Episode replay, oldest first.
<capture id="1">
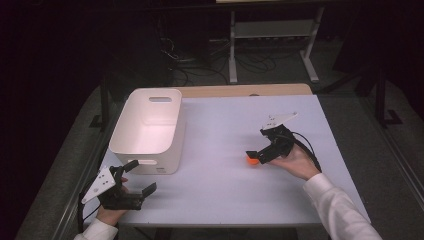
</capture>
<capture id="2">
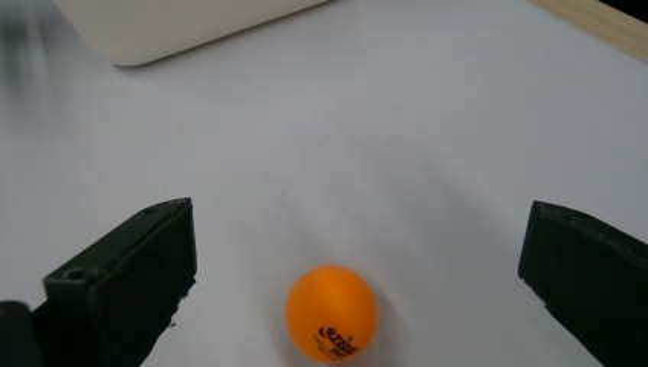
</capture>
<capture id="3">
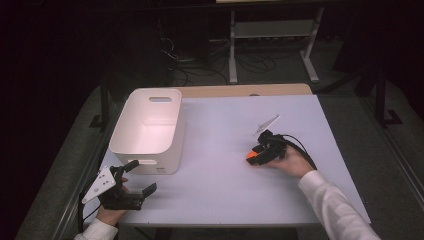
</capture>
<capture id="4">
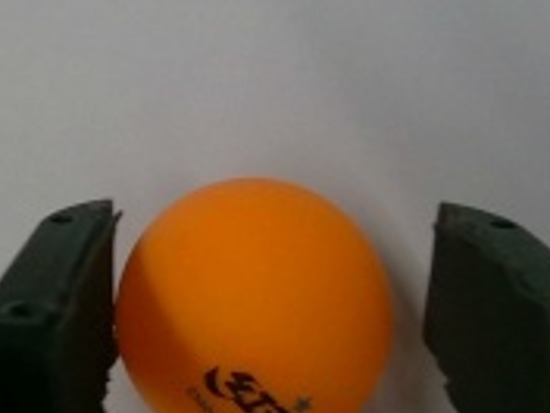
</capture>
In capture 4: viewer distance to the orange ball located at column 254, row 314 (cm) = 8
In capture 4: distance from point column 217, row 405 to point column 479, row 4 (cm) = 9
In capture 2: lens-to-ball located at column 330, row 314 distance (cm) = 13
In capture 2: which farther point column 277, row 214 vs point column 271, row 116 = point column 271, row 116
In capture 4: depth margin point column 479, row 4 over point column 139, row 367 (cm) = 6
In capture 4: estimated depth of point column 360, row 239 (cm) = 8
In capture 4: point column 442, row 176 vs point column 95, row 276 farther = point column 442, row 176
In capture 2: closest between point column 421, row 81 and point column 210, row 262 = point column 210, row 262
